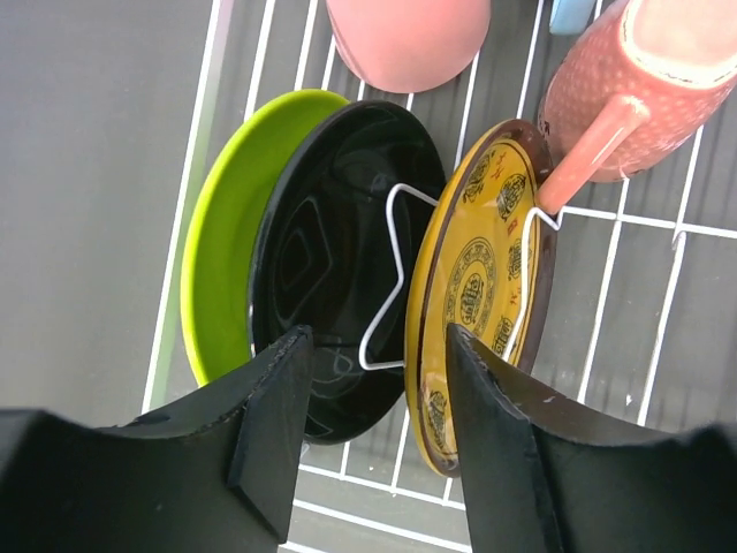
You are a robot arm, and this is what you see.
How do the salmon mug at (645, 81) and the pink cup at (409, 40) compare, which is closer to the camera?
the salmon mug

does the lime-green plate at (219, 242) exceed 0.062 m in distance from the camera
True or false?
true

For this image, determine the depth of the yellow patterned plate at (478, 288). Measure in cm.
20.2 cm

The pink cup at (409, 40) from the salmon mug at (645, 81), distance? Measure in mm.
105 mm

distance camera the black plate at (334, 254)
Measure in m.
0.173 m

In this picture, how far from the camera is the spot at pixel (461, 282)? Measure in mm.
188 mm

